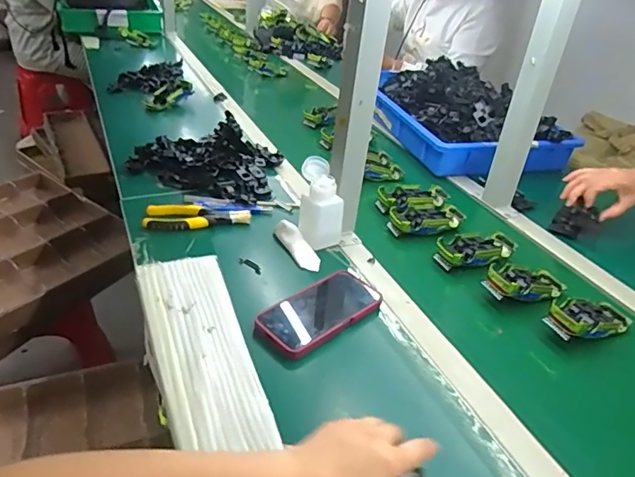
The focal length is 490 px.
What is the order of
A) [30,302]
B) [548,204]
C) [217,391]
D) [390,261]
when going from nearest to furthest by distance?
[217,391]
[390,261]
[30,302]
[548,204]

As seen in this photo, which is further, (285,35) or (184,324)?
(285,35)

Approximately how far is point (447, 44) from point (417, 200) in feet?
2.72

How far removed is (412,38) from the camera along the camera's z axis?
1620mm

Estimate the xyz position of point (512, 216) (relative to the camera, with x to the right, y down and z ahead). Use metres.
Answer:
(0.357, -0.040, 0.903)

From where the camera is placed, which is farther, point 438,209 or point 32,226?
point 32,226

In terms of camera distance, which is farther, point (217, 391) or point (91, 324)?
point (91, 324)

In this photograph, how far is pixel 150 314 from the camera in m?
0.61

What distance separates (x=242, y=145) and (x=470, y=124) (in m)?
0.47

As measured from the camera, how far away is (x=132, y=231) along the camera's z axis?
759 millimetres

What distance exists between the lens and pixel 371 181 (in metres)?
0.96

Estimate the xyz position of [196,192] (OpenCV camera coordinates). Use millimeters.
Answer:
(-215, -81, 868)

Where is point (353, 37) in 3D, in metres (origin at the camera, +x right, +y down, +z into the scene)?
(0.047, -0.263, 0.639)

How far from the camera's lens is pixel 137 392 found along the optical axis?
0.76m

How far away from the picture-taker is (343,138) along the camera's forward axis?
2.316 feet

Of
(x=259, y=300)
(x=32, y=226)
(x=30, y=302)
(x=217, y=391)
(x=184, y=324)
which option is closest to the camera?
(x=217, y=391)

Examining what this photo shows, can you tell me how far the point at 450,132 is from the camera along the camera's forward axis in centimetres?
105.2

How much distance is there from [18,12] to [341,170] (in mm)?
2070

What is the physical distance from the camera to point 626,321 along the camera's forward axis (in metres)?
0.68

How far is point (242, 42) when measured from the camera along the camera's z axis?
170.5cm

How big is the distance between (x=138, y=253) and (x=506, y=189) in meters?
0.65

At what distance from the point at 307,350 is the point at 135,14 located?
5.282 ft

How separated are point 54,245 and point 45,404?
0.42 m
